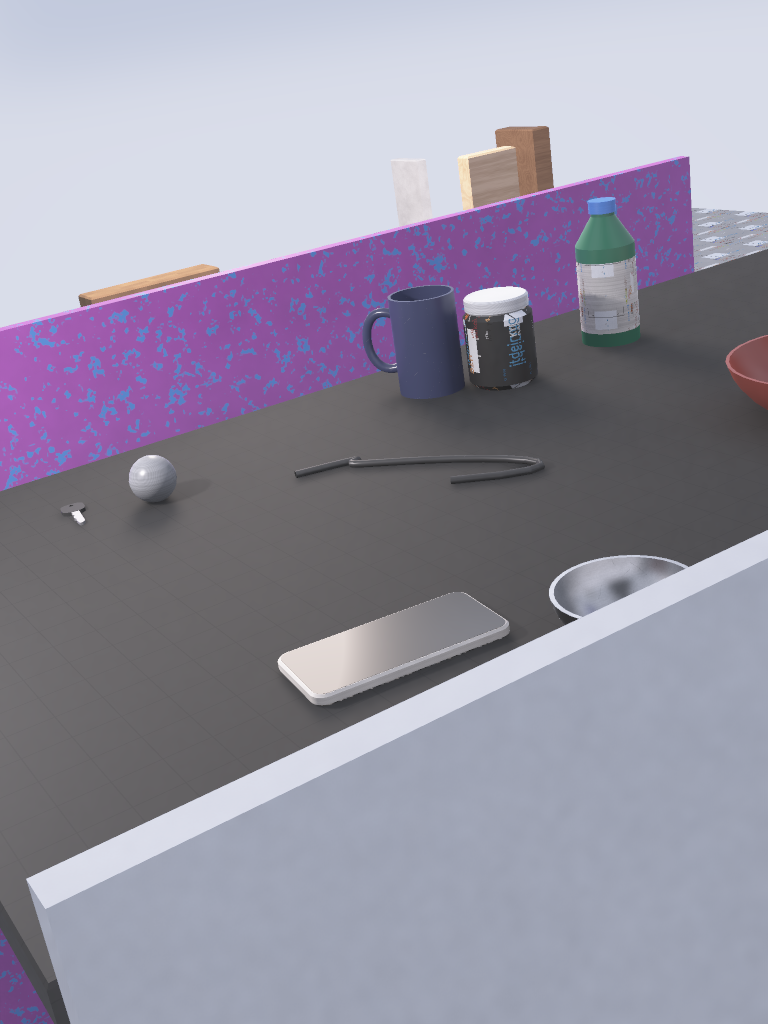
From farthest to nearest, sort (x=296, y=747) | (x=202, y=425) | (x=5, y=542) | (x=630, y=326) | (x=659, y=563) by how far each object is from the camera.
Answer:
1. (x=202, y=425)
2. (x=630, y=326)
3. (x=5, y=542)
4. (x=659, y=563)
5. (x=296, y=747)

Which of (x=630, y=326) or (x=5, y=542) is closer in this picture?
(x=5, y=542)

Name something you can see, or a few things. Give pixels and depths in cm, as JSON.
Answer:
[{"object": "mug", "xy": [421, 341], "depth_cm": 126.8}]

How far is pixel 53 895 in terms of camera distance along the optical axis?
0.403 m

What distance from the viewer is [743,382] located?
105.5 cm

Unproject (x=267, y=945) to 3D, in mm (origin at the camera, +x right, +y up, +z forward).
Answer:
(-43, -159, 451)

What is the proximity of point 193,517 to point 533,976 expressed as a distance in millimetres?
611

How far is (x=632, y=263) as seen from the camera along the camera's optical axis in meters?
1.352

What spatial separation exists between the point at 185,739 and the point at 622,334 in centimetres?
81.6

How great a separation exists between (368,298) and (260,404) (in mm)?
205

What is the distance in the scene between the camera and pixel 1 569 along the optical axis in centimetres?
101.9

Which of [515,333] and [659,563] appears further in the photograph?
[515,333]

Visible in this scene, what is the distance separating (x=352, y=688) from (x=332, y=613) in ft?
0.388

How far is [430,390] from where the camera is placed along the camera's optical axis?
1288 millimetres

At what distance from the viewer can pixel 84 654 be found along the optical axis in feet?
2.804

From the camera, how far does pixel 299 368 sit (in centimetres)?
159.6

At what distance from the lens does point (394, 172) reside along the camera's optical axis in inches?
177.12

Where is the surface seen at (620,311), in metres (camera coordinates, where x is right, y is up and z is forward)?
(0.261, 0.222, 1.361)
